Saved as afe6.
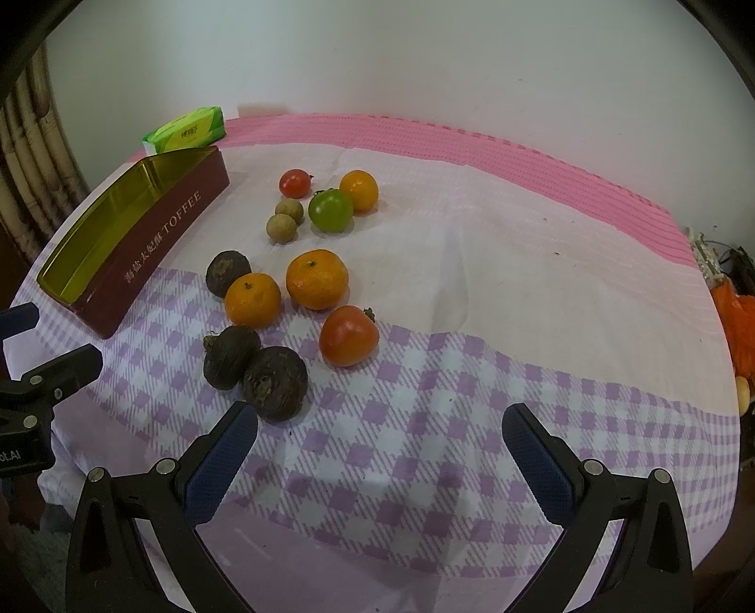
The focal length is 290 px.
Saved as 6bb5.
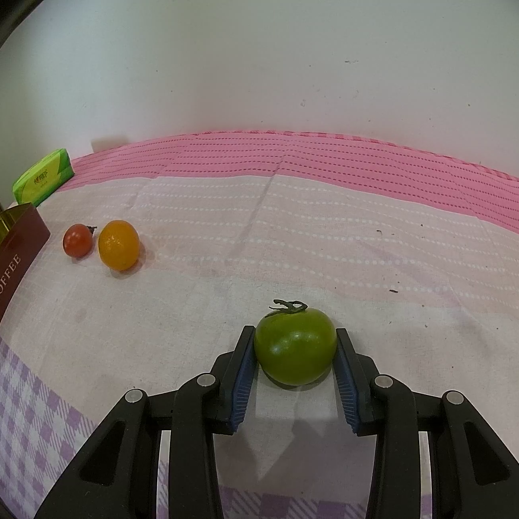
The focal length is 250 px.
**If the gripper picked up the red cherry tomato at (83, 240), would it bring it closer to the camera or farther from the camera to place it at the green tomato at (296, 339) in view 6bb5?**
closer

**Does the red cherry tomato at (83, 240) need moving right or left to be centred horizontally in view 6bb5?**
right

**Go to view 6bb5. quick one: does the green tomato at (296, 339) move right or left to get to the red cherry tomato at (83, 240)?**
left

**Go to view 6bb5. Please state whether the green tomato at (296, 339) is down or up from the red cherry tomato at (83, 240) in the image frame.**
down

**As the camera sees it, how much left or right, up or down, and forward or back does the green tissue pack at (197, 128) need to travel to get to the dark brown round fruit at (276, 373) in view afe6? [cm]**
right by 24.6 cm, down by 34.2 cm, back by 19.4 cm

